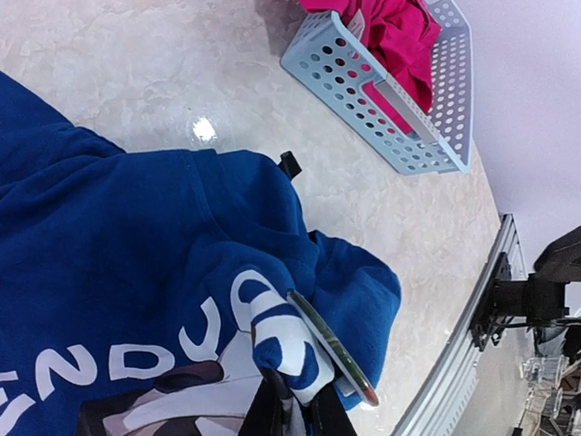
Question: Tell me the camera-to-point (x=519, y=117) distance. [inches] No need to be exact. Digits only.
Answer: 20

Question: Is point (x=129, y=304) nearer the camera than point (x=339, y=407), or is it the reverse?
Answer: point (x=339, y=407)

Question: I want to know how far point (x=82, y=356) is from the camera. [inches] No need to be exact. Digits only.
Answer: 6

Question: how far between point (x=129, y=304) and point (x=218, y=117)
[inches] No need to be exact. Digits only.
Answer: 6

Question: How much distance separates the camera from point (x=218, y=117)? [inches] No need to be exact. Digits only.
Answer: 10

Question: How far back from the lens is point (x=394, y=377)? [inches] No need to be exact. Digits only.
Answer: 13

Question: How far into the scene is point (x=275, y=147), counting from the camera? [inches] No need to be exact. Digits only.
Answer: 11

